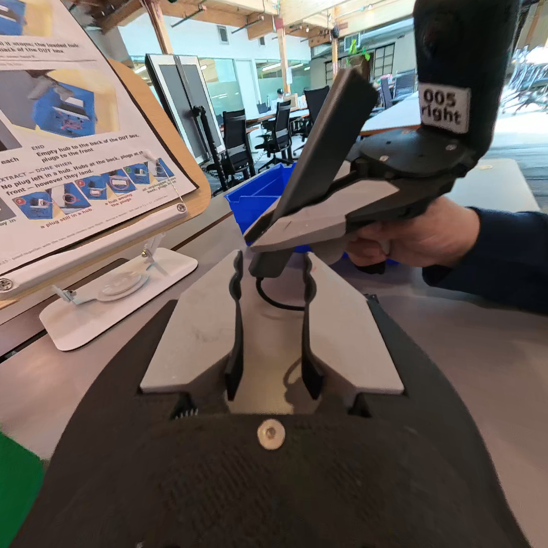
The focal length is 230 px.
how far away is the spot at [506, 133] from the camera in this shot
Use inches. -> around 138.6 inches
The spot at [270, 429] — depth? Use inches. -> around 2.1 inches
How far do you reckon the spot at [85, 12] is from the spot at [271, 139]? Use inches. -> around 203.3 inches
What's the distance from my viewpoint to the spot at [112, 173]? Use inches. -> around 11.5 inches
